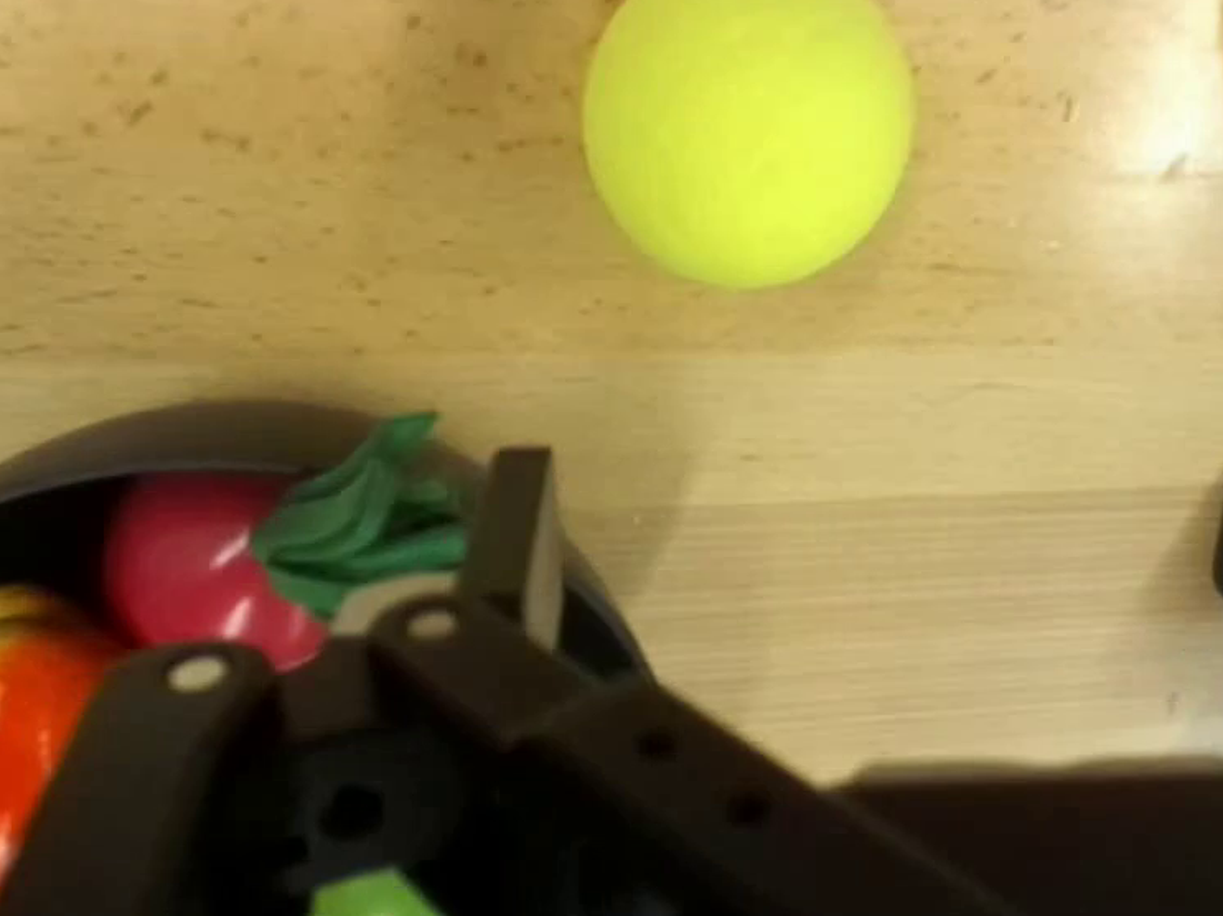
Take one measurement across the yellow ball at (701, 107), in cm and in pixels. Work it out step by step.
True size ≈ 5.8 cm
Edge pixels: (588, 85), (908, 149)
Size in the image = √((908 - 588)² + (149 - 85)²) = 326 px
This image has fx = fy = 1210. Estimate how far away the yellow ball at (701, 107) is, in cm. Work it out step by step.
Distance = focal length · true size / size in the image = 1210 · 5.8 / 326 = 21.5 cm
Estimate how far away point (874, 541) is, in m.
0.297
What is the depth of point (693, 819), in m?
0.079
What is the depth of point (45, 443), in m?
0.245
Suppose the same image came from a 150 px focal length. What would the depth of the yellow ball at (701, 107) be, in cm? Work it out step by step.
Distance = focal length · true size / size in the image = 150 · 5.8 / 326 = 2.7 cm
